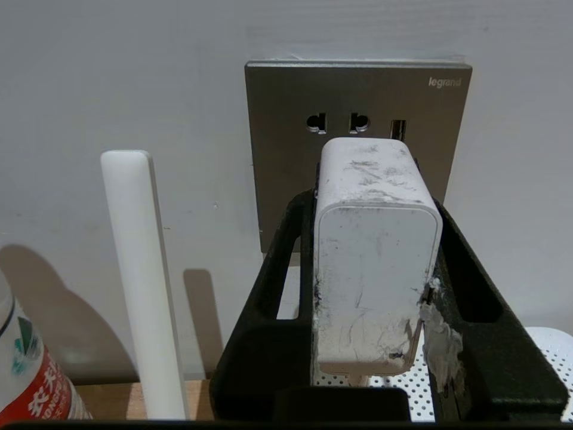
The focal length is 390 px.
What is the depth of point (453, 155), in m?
0.174
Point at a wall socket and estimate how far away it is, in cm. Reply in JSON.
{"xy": [287, 137], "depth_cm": 16.2}
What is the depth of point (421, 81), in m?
0.155
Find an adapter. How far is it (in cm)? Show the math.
Location: (374, 262)
Edge pixels: (313, 260), (435, 263)
Size in the image = √((435 − 313)² + (263 − 260)²) = 122 px
True size ≈ 2.9 cm
Distance from the camera = focal length × true size ÷ size in the image = 390 × 2.9 ÷ 122 = 9.3 cm
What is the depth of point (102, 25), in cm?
14.5
